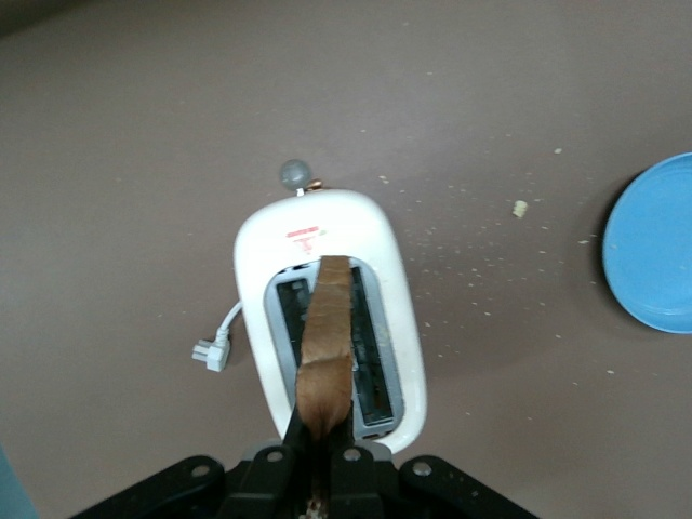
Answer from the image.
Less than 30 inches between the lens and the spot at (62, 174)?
yes
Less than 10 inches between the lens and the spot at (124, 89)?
no
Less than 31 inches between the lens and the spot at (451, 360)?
yes
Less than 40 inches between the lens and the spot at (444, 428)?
yes
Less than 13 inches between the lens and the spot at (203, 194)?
no
